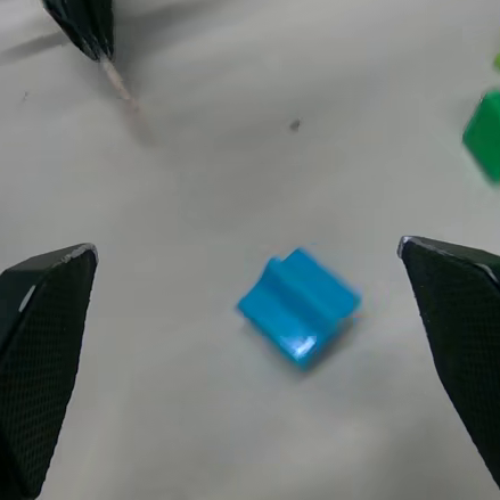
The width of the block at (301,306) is 3.2 centimetres.
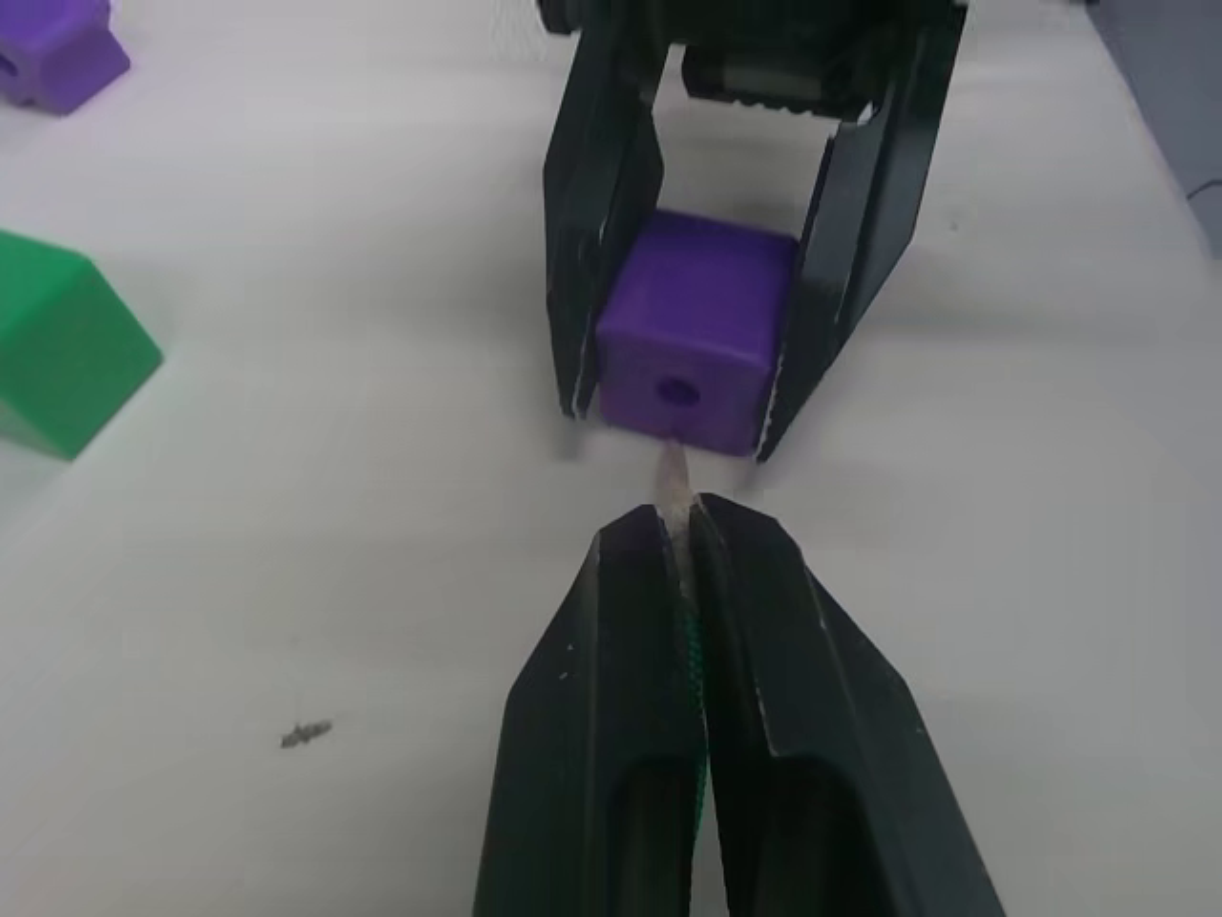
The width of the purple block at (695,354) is 3.0 centimetres.
